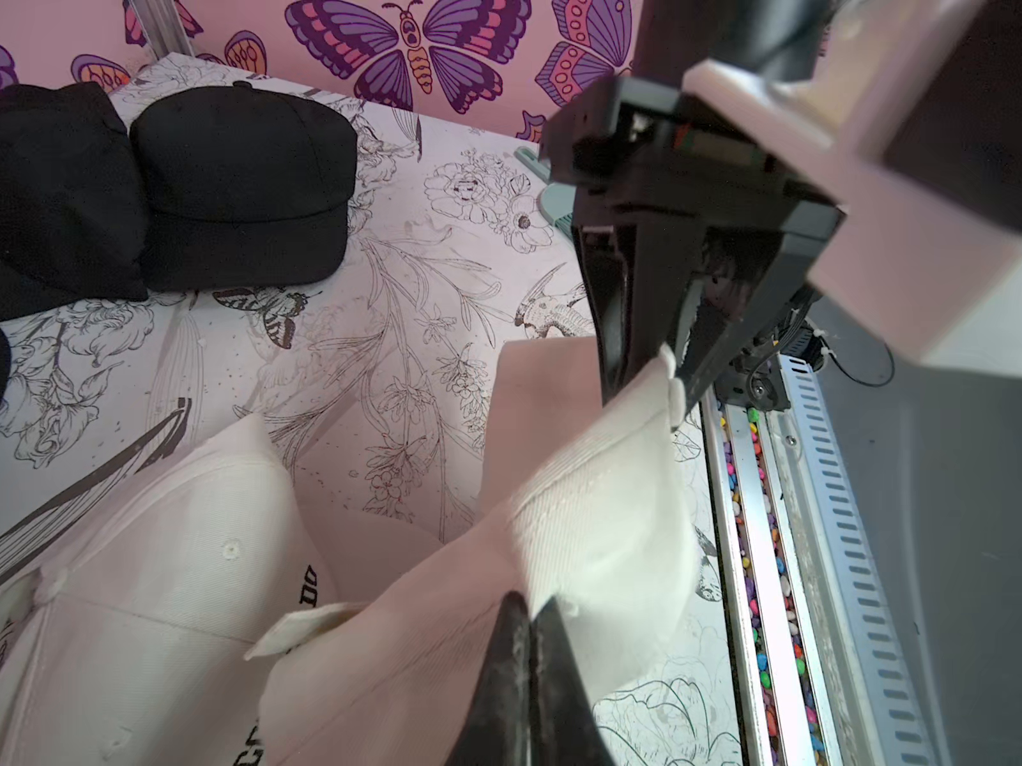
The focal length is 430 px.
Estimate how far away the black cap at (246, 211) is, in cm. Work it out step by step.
Actual span ≈ 18.9 cm
Edges: (241, 82), (249, 285)
Apparent span = sqrt((249 - 241)^2 + (285 - 82)^2) = 203 px
Distance from the camera = focal length * actual span / apparent span = 430 * 18.9 / 203 = 40.0 cm
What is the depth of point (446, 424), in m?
0.358
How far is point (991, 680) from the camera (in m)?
0.319
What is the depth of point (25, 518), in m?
0.274
